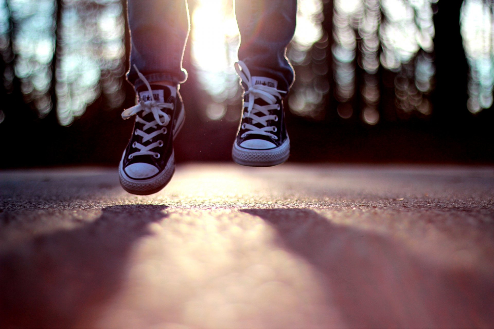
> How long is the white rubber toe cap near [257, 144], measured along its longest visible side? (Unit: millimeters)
63mm
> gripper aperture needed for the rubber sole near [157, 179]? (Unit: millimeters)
90mm
